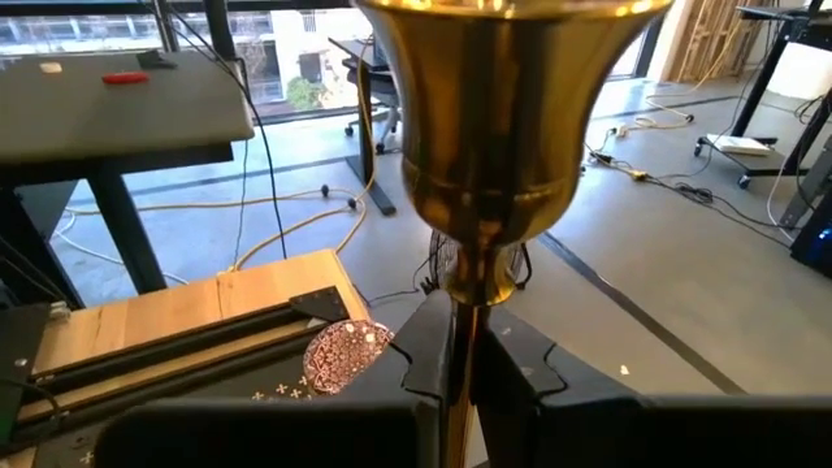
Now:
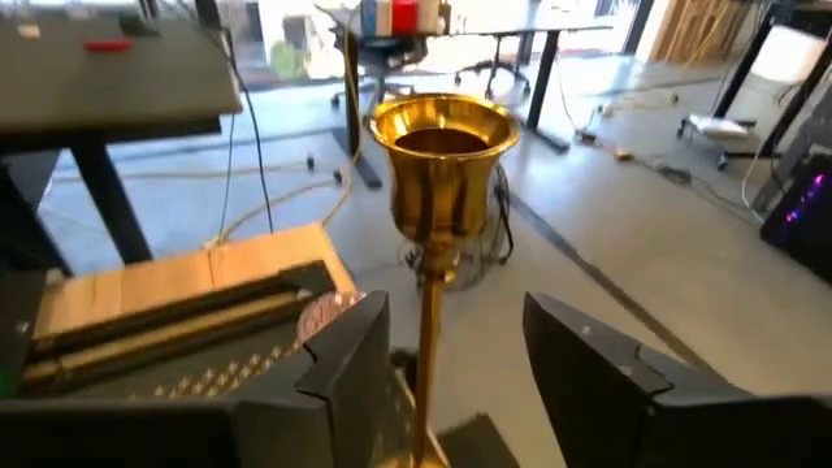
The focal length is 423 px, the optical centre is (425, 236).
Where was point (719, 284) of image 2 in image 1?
[751, 306]
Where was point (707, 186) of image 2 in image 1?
[730, 205]
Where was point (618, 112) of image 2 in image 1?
[632, 133]
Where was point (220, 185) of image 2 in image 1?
[234, 214]
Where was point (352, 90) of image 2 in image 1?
[366, 118]
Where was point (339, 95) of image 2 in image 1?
[353, 124]
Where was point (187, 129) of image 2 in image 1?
[200, 157]
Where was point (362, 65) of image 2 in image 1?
[374, 94]
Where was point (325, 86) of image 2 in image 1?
[339, 116]
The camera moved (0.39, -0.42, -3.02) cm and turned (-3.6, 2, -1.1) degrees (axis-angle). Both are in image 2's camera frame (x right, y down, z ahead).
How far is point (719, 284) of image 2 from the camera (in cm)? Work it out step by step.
In image 1: (751, 306)
Lens distortion: small
With the camera's turn undone = (751, 306) rotated by (3.6, -2, 1.1) degrees = (724, 283)
Shift in x = 724 − 719 = 5 px, too small to triangulate
Depth ≈ 187.6 cm
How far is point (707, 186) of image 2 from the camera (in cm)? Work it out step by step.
In image 1: (730, 205)
Lens distortion: small
With the camera's turn undone = (730, 205) rotated by (3.6, -2, 1.1) degrees = (711, 185)
Shift in x = 711 − 707 = 4 px, too small to triangulate
Depth ≈ 257.0 cm
